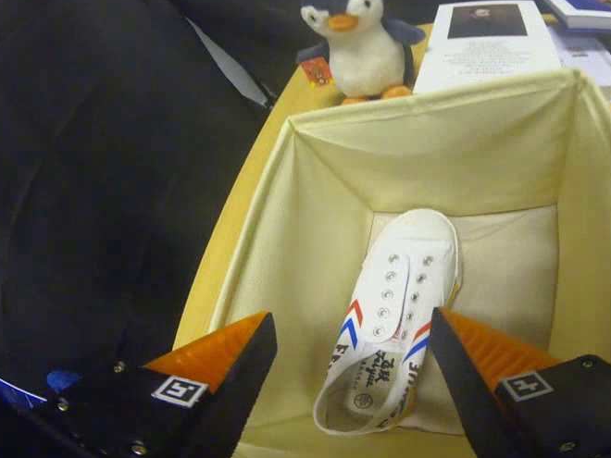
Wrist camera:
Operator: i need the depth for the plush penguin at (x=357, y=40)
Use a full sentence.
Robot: The range from the camera to the plush penguin at (x=357, y=40) is 30.6 cm.
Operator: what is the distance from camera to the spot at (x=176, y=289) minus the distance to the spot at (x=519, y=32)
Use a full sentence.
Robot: The depth gap between the spot at (x=519, y=32) and the farther spot at (x=176, y=289) is 63.9 cm.
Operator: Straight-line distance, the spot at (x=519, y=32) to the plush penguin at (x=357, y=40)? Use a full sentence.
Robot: The estimated distance from the plush penguin at (x=357, y=40) to the spot at (x=519, y=32) is 22.0 cm.
